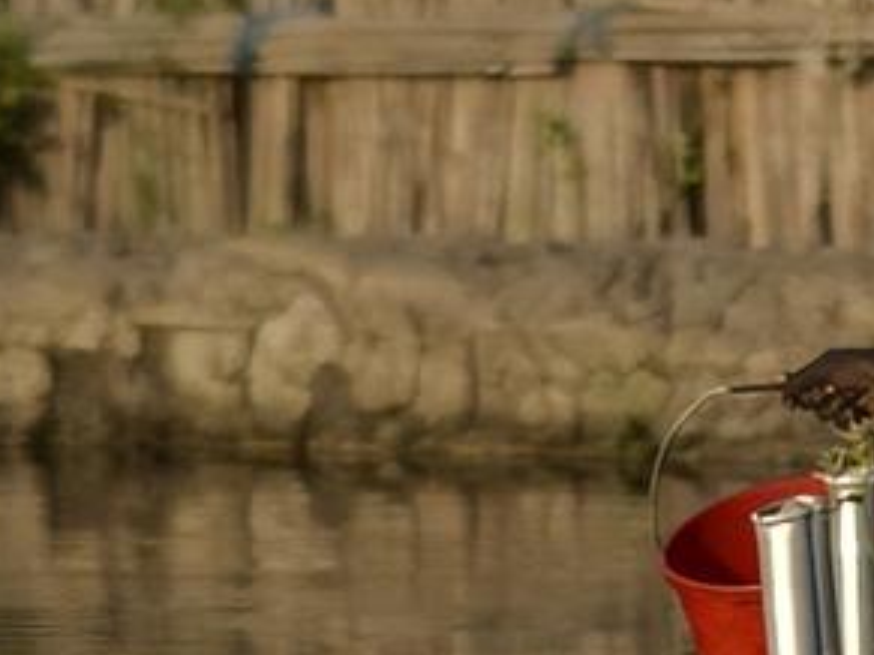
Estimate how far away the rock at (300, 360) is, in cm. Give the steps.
Edge pixels: (320, 295), (256, 421)
Actual size ~ 37.1 cm
Size in pixels = sqrt((320 - 256)**2 + (421 - 295)**2) = 141 px
Focal length ~ 9250 px
Distance = focal length * actual size / size in pixels = 9250 * 37.1 / 141 = 2433.9 cm
